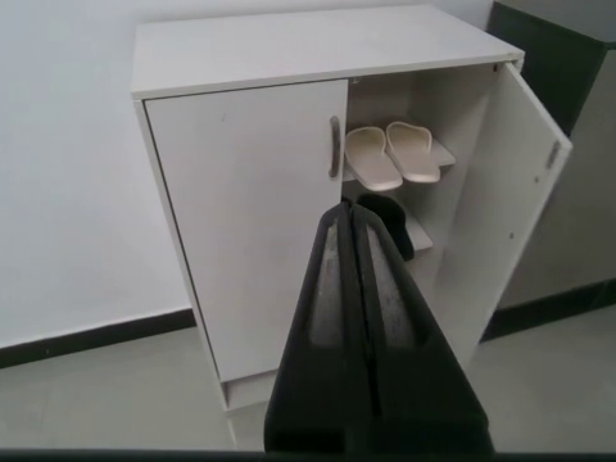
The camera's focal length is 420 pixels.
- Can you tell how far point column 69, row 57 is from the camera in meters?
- about 0.774 m
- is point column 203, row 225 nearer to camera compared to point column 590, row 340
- yes
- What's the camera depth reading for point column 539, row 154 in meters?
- about 0.627 m
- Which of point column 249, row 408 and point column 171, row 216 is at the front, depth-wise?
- point column 171, row 216
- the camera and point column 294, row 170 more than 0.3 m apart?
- yes
